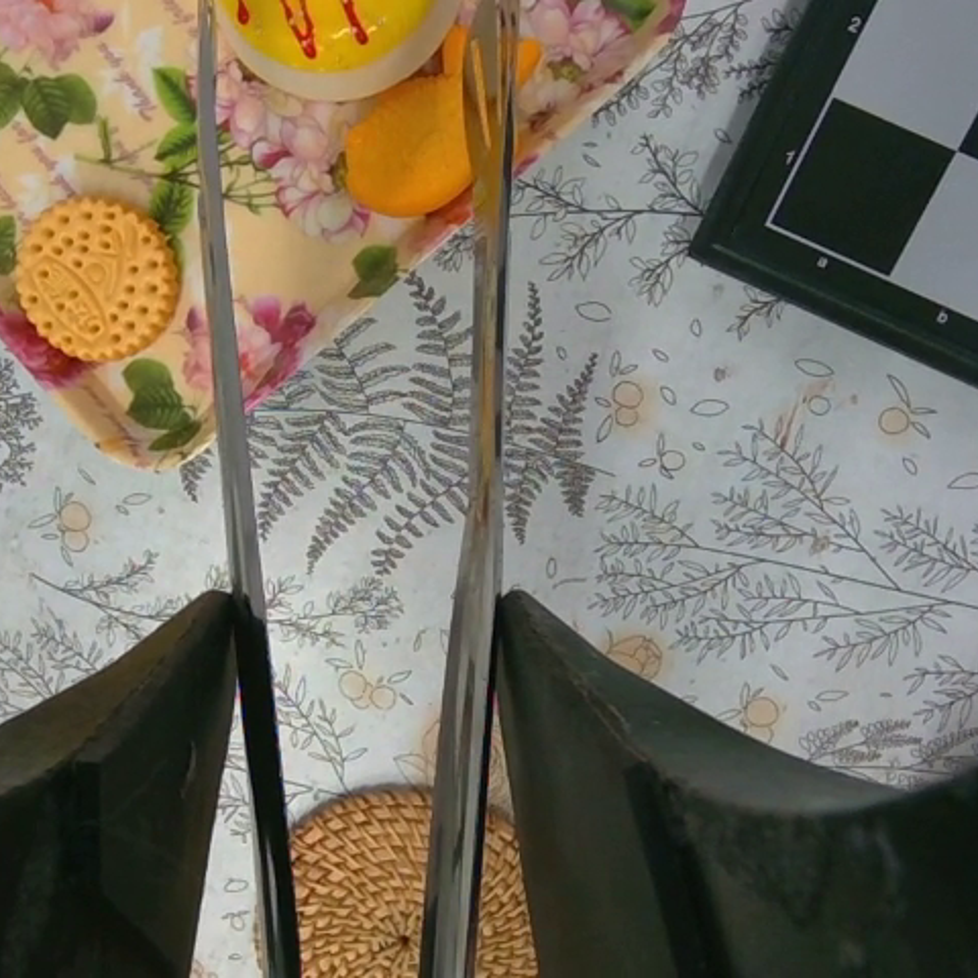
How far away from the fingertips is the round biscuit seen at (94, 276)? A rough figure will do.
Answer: Roughly 16 cm
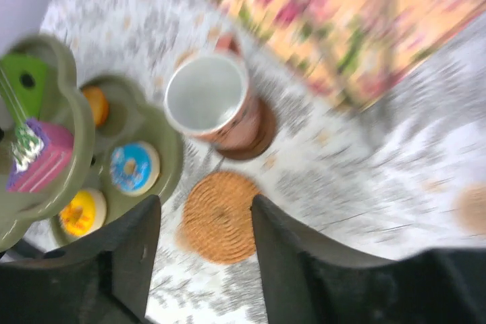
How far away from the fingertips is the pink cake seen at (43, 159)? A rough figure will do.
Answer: Roughly 18 cm
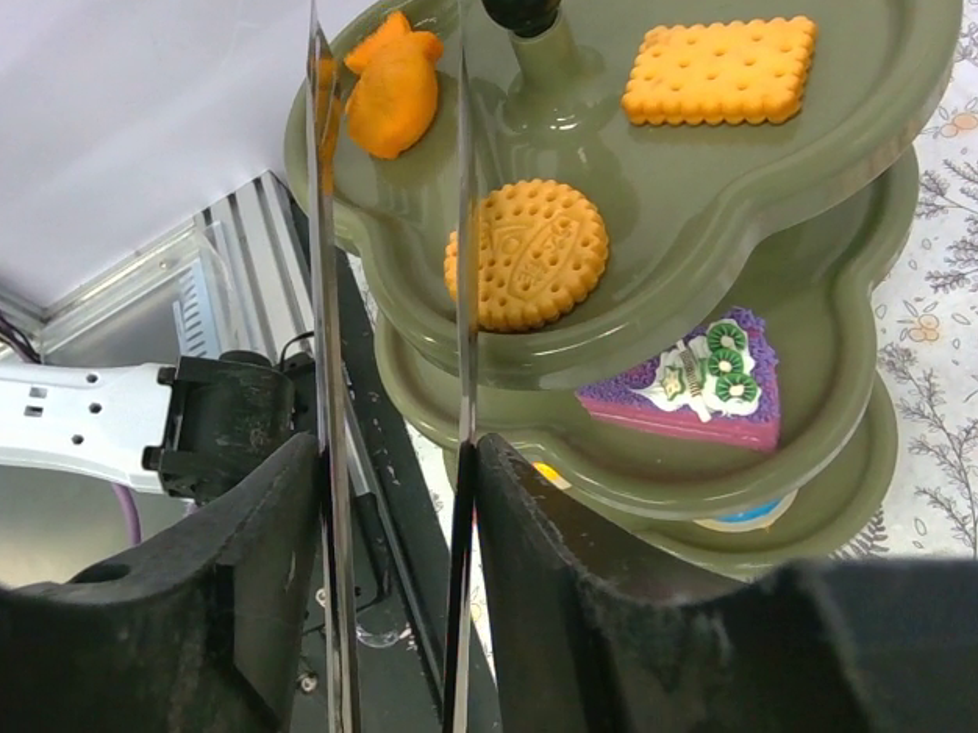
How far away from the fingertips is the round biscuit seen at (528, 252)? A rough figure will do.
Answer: Roughly 7 cm
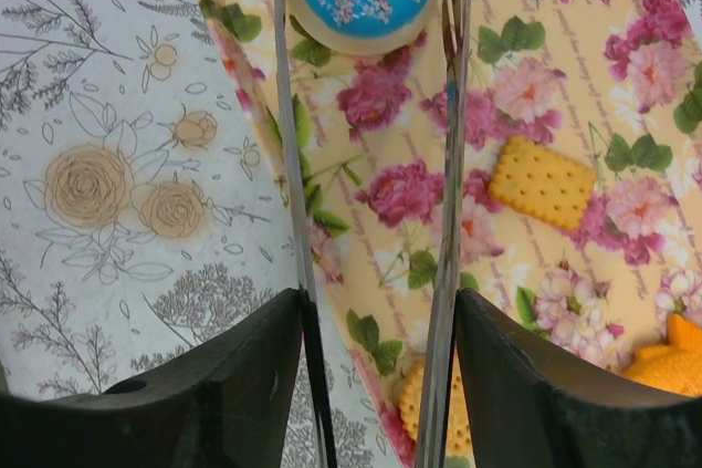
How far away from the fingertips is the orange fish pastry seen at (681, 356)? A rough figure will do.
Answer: Roughly 16 cm
